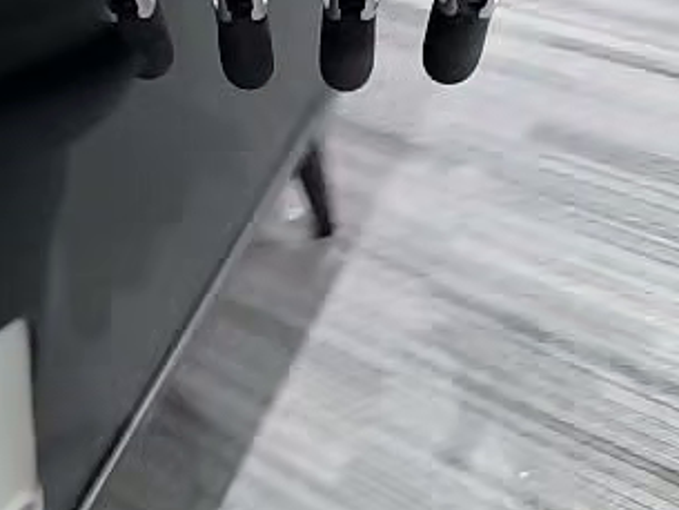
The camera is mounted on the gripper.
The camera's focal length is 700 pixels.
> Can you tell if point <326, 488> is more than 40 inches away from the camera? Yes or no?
no
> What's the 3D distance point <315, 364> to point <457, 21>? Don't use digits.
twenty-one inches
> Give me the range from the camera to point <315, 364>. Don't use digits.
twenty-six inches
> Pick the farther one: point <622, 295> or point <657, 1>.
point <657, 1>
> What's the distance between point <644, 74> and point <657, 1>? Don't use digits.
four inches
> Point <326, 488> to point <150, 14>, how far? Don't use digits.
twenty-one inches
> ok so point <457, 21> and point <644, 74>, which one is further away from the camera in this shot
point <644, 74>
